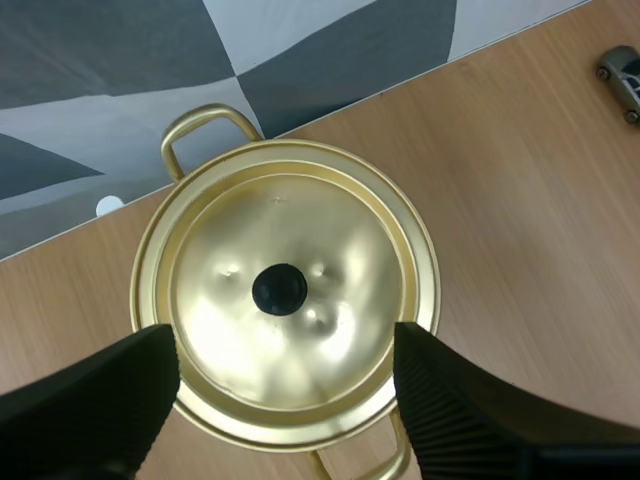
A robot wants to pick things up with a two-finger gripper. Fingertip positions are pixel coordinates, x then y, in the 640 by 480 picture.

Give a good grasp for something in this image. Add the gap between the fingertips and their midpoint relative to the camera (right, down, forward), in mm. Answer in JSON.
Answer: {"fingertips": [[253, 247], [301, 338]], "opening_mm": 56, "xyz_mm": [-27, 29, 213]}

